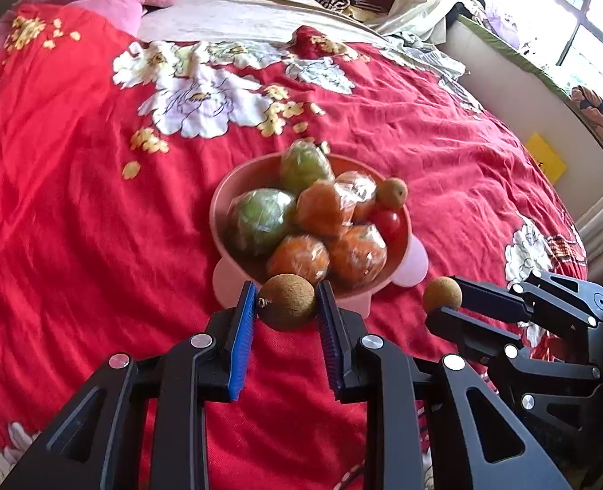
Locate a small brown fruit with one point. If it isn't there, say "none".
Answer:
288,302
